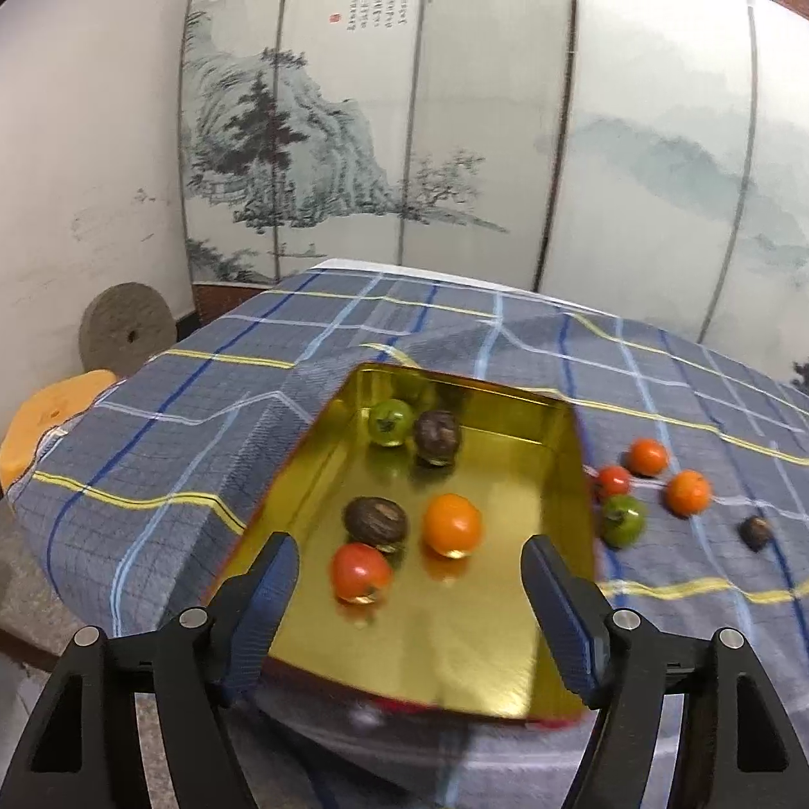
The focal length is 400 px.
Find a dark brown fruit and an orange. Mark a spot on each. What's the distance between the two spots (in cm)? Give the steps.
Dark brown fruit: pixel (376, 524), depth ≈ 21.6 cm
Orange: pixel (452, 525), depth ≈ 21.9 cm
Gap across the image ≈ 4.3 cm
Depth gap = 21.9 - 21.6 = 0.3 cm
Total distance = sqrt(gap across the image^2 + depth gap^2) = sqrt(4.3^2 + 0.3^2) = 4.3 cm
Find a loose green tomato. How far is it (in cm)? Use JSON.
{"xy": [623, 521], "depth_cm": 22.7}
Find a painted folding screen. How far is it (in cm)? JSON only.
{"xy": [471, 129], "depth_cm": 82.4}
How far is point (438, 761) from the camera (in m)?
0.139
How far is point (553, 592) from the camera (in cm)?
8.6
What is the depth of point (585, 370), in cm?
44.1
